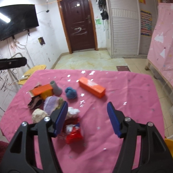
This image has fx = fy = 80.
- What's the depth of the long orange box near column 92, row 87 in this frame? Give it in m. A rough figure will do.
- I'd estimate 0.23 m.
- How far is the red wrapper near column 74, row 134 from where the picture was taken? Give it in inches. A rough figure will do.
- The camera is 5 in from the red wrapper near column 74, row 134.
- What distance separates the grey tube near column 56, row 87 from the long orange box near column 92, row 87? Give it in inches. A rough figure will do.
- About 5 in apart.
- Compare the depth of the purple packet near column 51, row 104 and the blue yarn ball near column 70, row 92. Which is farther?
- The blue yarn ball sits farther back.
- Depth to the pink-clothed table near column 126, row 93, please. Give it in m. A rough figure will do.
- Depth: 0.23 m.
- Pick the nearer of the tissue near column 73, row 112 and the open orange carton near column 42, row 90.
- The closer one is the tissue.
